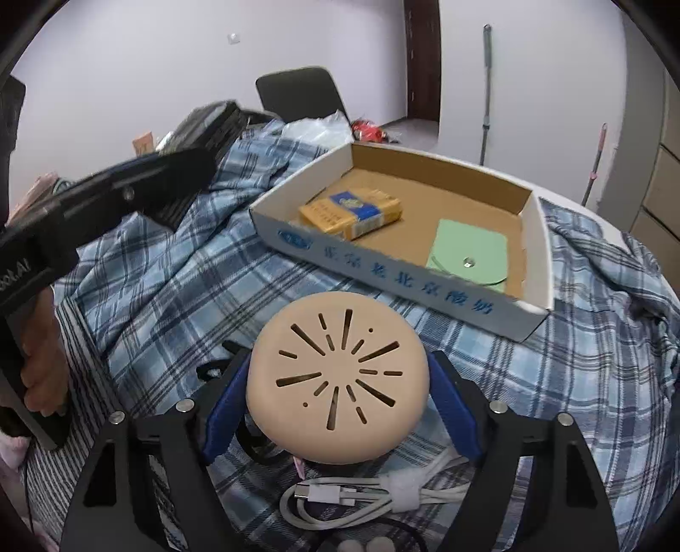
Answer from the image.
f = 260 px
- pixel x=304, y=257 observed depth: 21.4 centimeters
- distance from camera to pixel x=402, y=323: 11.6 centimeters
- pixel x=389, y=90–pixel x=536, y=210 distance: 363.4 centimeters
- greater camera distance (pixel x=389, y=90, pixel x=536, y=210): Pixel x=389, y=90
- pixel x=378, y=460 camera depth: 11.5 centimeters
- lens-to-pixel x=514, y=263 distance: 20.2 centimeters
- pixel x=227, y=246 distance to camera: 22.2 centimeters
